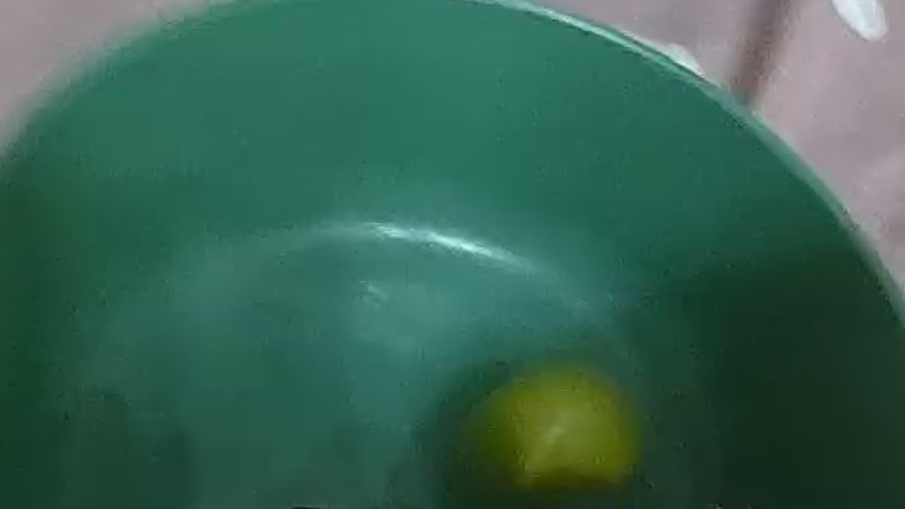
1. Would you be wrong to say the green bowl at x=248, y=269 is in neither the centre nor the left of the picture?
yes
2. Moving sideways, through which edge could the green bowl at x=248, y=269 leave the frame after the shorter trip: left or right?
left
